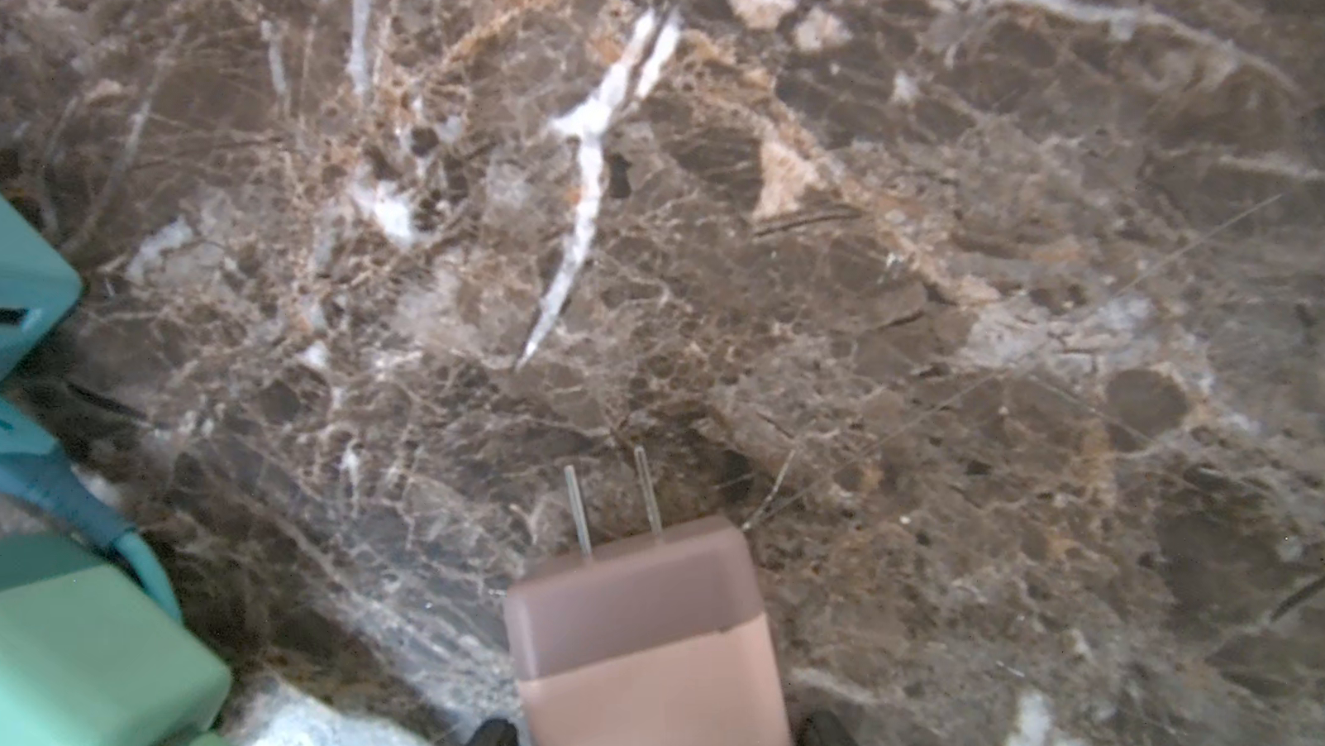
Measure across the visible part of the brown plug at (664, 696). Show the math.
True span ≈ 4.0 cm
Edge pixels: (528, 726), (777, 672)
Span in the image = √((777 − 528)² + (726 − 672)²) = 255 px
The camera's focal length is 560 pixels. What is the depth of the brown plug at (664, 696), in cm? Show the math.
Distance = focal length × true span ÷ span in the image = 560 × 4.0 ÷ 255 = 8.8 cm
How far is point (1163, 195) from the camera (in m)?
0.11
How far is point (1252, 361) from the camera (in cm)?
11.3
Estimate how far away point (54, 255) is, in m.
0.11
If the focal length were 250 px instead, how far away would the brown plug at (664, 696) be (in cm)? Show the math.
Distance = focal length × true span ÷ span in the image = 250 × 4.0 ÷ 255 = 3.9 cm
